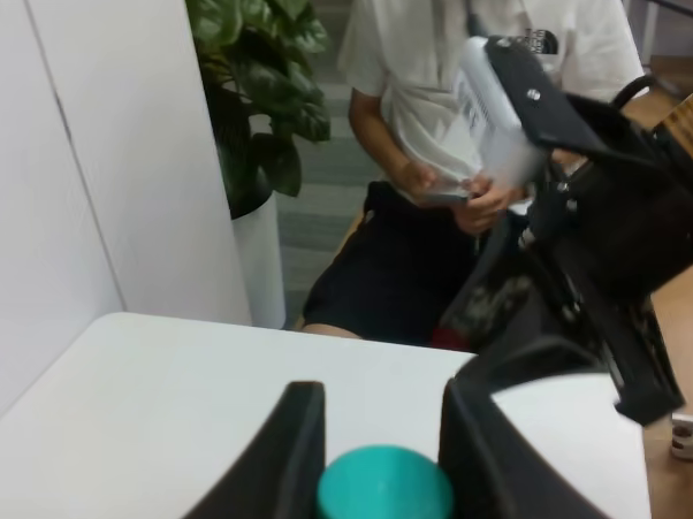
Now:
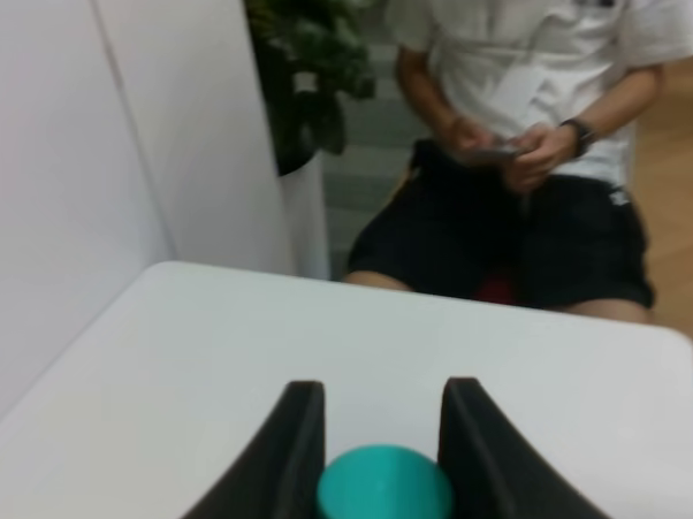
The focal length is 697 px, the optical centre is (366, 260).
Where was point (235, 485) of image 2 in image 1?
on the gripper
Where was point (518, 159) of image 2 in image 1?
[470, 202]
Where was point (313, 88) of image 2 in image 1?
[268, 130]
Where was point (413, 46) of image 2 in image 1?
[366, 91]
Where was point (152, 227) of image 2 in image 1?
[102, 278]
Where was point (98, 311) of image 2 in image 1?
[45, 367]
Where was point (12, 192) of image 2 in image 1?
out of view
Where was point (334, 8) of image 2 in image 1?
[288, 53]
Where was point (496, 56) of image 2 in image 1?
[446, 101]
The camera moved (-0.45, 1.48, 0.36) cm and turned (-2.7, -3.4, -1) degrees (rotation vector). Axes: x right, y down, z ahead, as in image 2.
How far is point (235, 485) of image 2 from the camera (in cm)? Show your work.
Match in image 1: it moves with the camera, so can't triangulate
Estimated depth ~ 8.8 cm
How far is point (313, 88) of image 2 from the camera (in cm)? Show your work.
Match in image 1: (268, 130)
Lens distortion: small
Corrected for the turn = (268, 130) rotated by (2.7, 3.4, 1) degrees = (312, 95)
Shift in y = 95 - 88 = 7 px, too small to triangulate
Estimated depth ~ 154.3 cm
